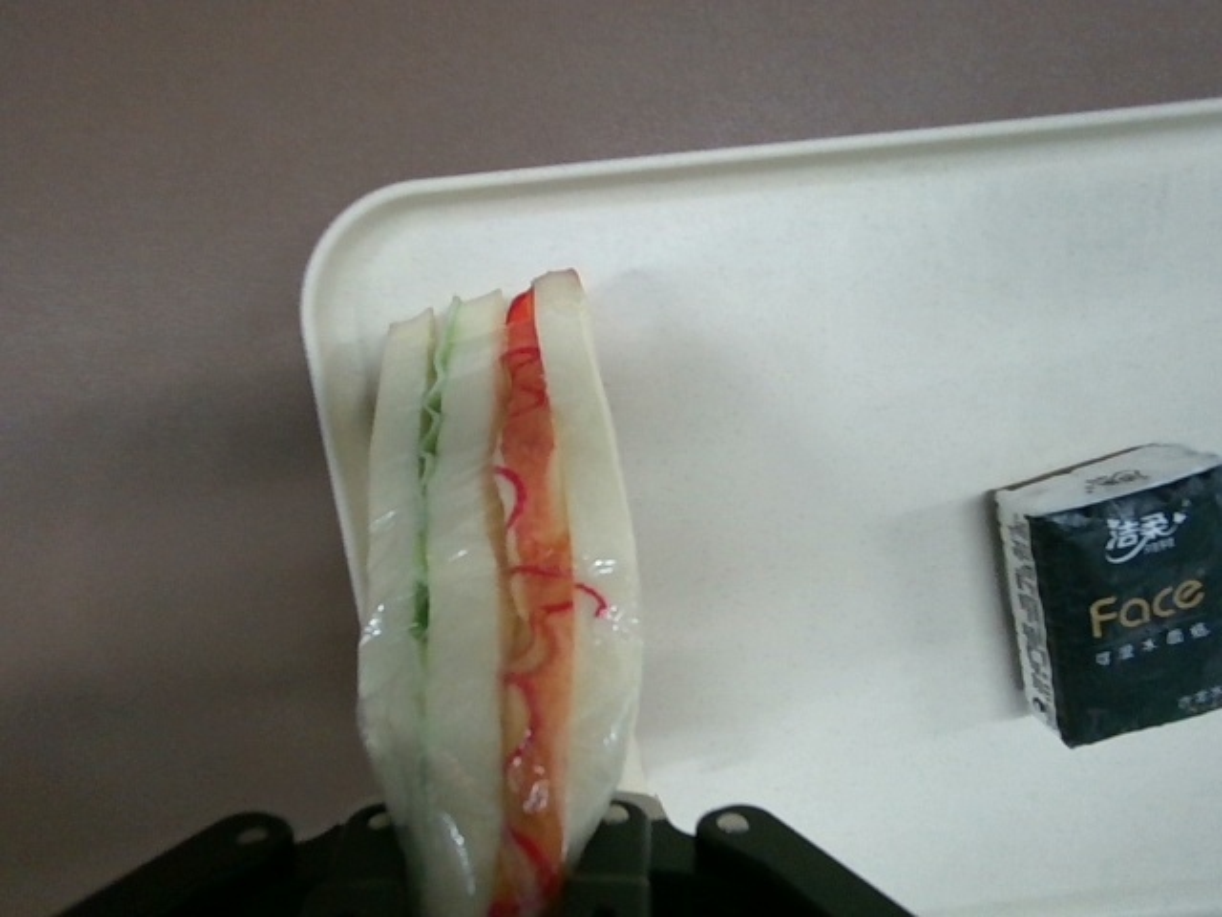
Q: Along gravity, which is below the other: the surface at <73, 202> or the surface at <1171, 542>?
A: the surface at <73, 202>
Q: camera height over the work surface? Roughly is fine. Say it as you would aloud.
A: eight inches
